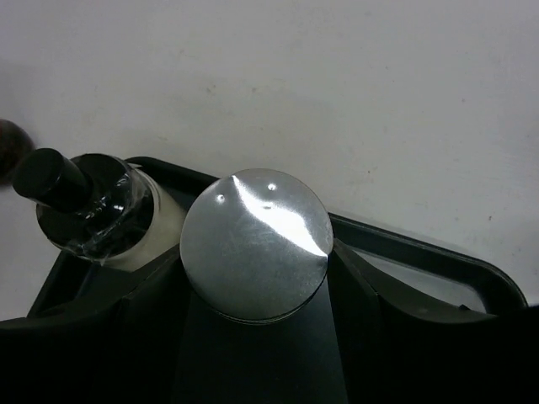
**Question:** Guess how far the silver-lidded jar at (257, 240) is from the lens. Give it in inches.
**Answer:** 4.7 in

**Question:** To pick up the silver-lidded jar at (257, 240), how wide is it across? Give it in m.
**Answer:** 0.057 m

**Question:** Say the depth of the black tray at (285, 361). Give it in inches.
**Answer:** 9.7 in

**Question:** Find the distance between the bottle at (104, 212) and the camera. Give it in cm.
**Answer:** 16.9 cm

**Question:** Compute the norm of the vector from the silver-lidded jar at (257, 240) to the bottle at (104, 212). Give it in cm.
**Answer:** 9.4 cm

